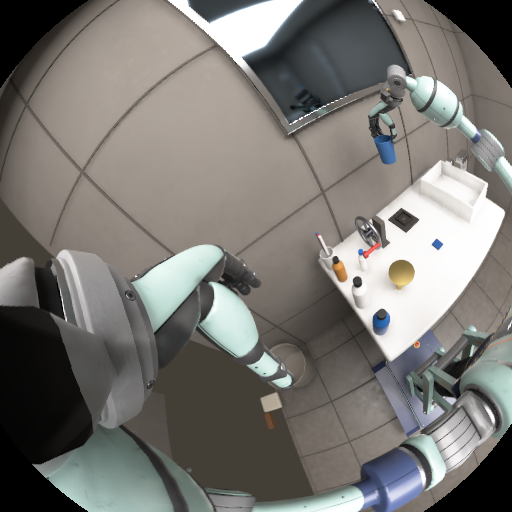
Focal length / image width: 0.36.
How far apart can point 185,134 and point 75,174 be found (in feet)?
1.36

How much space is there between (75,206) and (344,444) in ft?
6.79

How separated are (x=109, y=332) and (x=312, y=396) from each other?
1655 millimetres

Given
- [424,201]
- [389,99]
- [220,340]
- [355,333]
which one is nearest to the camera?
[220,340]

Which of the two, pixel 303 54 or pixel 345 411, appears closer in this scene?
pixel 303 54

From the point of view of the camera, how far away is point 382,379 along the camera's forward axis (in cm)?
84.6

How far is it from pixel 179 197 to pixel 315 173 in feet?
1.58

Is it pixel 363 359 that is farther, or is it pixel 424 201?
pixel 363 359

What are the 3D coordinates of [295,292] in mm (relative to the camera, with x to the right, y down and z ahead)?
(218, 201, 987)

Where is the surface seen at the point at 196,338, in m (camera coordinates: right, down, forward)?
(-0.372, 0.515, 1.032)

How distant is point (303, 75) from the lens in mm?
366

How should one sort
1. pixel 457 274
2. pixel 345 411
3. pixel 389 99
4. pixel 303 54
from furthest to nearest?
1. pixel 345 411
2. pixel 457 274
3. pixel 303 54
4. pixel 389 99

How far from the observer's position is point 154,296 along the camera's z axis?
0.06 metres

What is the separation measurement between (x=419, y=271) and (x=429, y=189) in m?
0.47

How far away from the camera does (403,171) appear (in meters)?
0.68

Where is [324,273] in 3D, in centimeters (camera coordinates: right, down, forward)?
(37.5, 9.6, 95.9)

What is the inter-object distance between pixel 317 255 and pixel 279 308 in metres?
0.39

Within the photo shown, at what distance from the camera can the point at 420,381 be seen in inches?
18.12

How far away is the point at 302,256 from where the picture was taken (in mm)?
836

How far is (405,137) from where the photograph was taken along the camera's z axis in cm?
55.7

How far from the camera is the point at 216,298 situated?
0.284ft

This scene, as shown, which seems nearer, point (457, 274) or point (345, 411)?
point (457, 274)

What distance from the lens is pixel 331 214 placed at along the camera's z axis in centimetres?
73.1
